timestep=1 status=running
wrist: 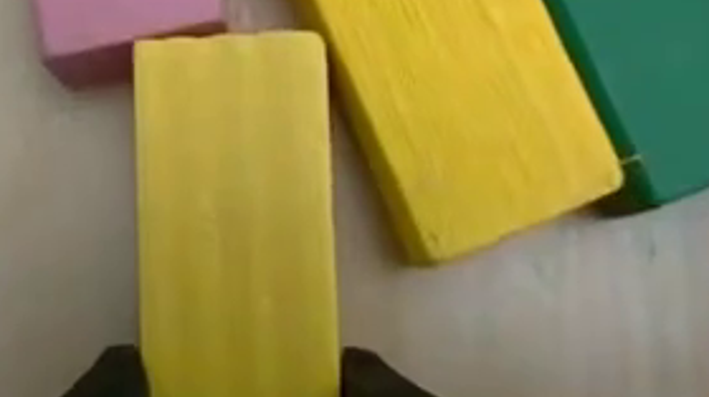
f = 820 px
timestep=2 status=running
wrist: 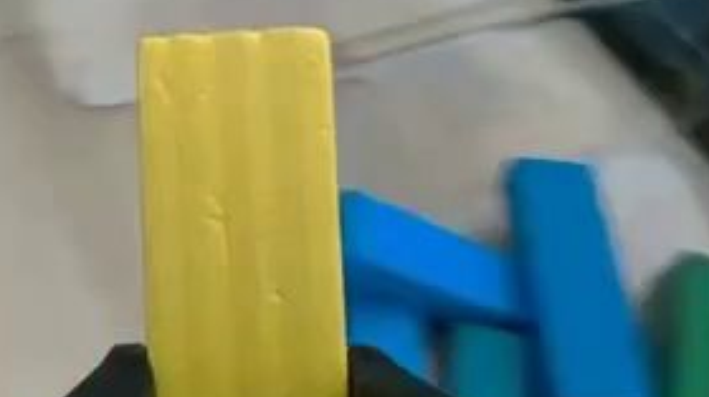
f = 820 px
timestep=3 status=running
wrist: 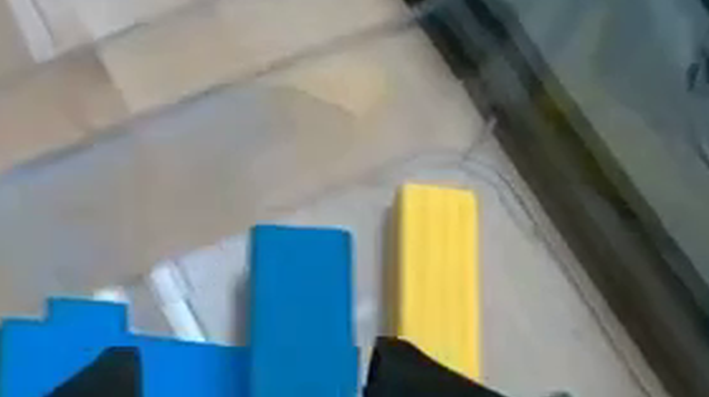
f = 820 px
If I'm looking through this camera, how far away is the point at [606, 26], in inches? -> Roughly 12.9 inches.
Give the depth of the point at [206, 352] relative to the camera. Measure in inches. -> 8.9 inches, roughly.
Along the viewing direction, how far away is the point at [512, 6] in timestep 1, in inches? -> Looks like 4.2 inches.
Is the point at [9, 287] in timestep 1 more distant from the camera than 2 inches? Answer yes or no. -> Yes
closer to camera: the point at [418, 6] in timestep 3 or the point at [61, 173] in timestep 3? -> It looks like the point at [61, 173] in timestep 3 is nearer.
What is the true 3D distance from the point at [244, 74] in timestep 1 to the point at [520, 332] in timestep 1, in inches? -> Roughly 2.0 inches in a straight line.
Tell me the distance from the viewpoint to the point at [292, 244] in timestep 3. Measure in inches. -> Close to 9.5 inches.
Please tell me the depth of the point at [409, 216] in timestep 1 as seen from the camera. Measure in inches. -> The point at [409, 216] in timestep 1 sits about 4.1 inches away.
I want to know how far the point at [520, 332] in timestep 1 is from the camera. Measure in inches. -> It's 4.6 inches away.
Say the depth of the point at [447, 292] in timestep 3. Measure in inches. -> Its depth is about 10.3 inches.
